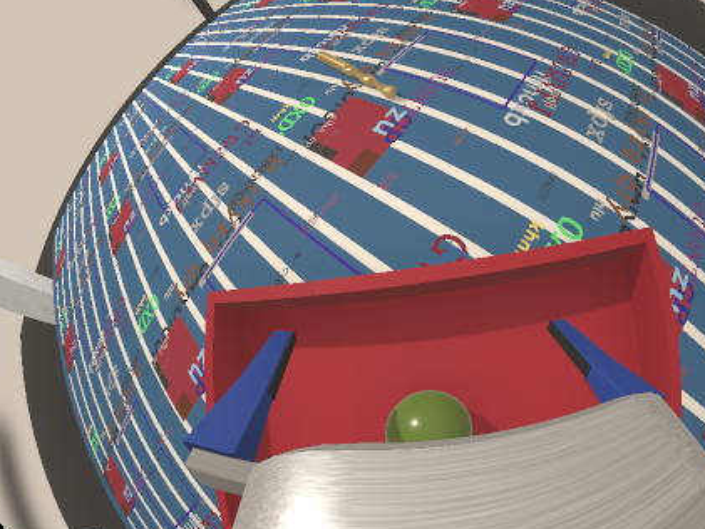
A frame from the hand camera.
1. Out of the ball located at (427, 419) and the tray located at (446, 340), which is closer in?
The ball.
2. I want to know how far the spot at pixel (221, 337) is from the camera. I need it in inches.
6.5in.
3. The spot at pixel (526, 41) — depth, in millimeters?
182mm.
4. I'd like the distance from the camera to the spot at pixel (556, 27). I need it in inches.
6.9in.
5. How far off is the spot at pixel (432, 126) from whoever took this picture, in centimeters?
18.7cm.
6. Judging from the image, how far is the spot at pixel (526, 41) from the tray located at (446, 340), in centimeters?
27.9cm.
